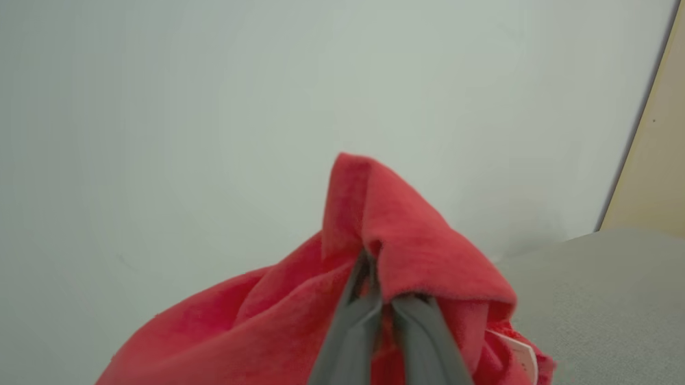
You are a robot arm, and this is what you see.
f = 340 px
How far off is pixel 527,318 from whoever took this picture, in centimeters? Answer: 49.8 cm.
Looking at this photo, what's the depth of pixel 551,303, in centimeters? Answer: 53.9 cm.
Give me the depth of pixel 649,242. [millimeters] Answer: 814 mm.
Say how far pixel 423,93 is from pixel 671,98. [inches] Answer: 48.0 in.
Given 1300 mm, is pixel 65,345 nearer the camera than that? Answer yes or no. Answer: Yes.
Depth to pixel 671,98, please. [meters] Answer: 1.194 m.
